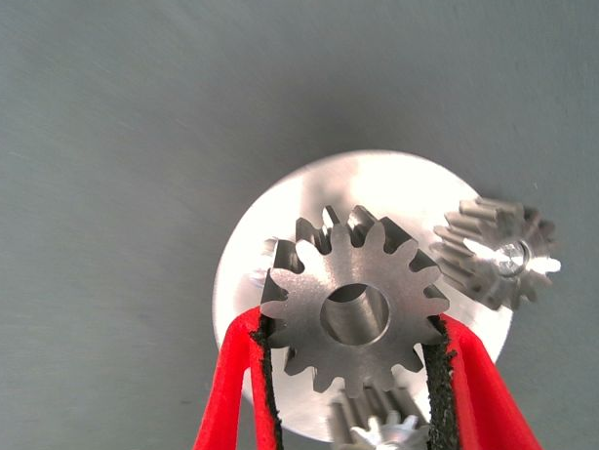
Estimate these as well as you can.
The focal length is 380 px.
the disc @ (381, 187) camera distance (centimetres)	15.6
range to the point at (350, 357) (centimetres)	8.8
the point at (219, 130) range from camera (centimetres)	15.4
